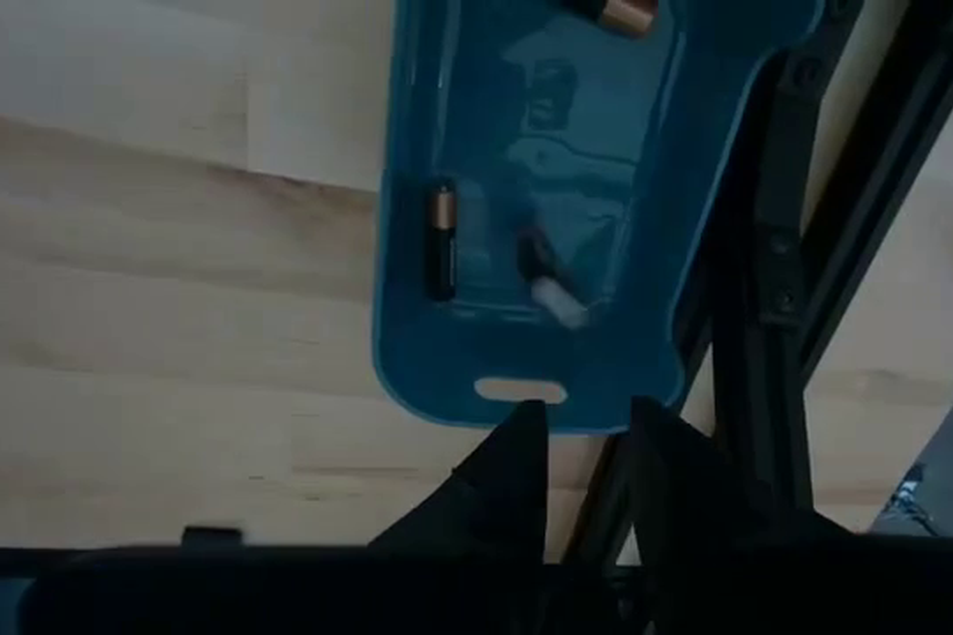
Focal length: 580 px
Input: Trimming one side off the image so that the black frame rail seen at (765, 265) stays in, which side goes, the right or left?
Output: left
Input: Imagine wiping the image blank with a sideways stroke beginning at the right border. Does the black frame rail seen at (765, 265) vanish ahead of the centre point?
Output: yes
